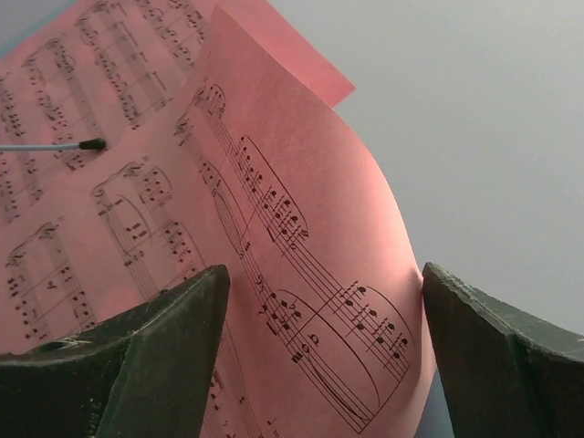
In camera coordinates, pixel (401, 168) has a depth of 7.8 inches.
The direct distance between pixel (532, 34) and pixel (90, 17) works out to 10.8 inches.
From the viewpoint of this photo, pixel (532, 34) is 8.3 inches away.
